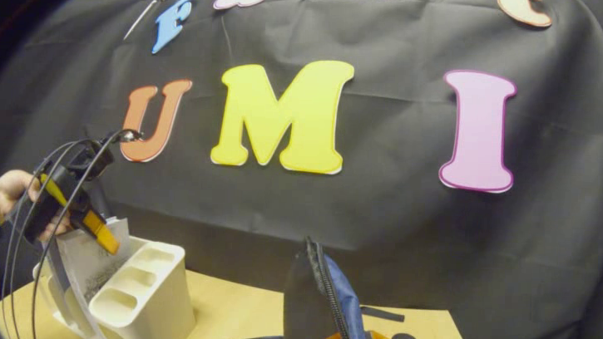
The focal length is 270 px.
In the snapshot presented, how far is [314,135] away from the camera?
63.4cm

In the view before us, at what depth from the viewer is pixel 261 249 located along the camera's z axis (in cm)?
65.8

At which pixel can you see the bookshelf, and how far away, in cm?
[150,309], 33.2 cm

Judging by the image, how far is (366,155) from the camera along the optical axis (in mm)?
586

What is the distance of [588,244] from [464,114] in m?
0.476

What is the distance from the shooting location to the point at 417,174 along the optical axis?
53.5 cm

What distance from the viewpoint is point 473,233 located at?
494 mm

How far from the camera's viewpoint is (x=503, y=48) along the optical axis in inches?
18.91

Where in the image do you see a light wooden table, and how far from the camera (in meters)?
(242, 309), 0.573 meters

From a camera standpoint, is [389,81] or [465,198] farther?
[389,81]

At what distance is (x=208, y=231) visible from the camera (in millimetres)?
716

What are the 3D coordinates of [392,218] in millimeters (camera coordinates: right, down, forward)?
(194, 114, 553)

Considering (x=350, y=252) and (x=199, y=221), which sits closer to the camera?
(x=350, y=252)

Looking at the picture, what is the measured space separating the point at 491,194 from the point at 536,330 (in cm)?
45.7

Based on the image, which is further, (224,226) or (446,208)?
(224,226)

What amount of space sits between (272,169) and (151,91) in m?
0.588

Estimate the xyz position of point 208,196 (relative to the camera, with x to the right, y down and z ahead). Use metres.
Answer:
(-0.258, 0.071, 0.726)

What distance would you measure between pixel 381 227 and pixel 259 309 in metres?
0.373

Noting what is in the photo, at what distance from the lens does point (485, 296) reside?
47.8 cm
